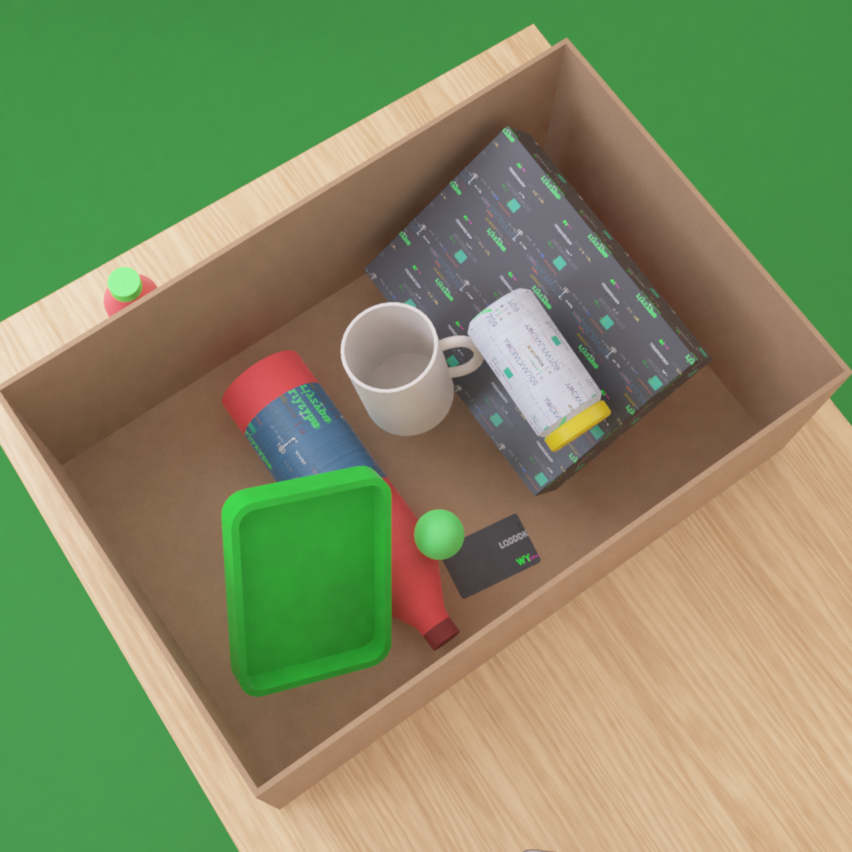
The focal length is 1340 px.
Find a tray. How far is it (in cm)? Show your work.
Location: (307, 578)
Edges: (225, 586), (391, 576)
Size in pixels = sqrt((391 - 225)^2 + (586 - 576)^2) = 166 px
Real size ≈ 14.8 cm
Depth = focal length * real size / size in pixels = 1340 * 14.8 / 166 = 119.5 cm
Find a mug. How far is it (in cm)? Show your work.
Location: (398, 359)
Edges: (368, 412), (430, 322)
Size in pixels = sqrt((430 - 368)^2 + (412 - 322)^2) = 109 px
Real size ≈ 10.2 cm
Depth = focal length * real size / size in pixels = 1340 * 10.2 / 109 = 125.4 cm
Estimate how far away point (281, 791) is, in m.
1.092
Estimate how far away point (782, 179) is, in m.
2.488
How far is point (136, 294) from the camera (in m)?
1.239
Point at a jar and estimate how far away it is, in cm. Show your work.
Location: (538, 368)
Edges: (493, 303), (582, 433)
Size in pixels = sqrt((582 - 493)^2 + (433 - 303)^2) = 158 px
Real size ≈ 13.5 cm
Depth = focal length * real size / size in pixels = 1340 * 13.5 / 158 = 114.5 cm
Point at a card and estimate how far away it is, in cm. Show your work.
Location: (492, 556)
Edges: (450, 575), (528, 536)
Size in pixels = sqrt((528 - 450)^2 + (575 - 536)^2) = 87 px
Real size ≈ 8.6 cm
Depth = focal length * real size / size in pixels = 1340 * 8.6 / 87 = 132.5 cm
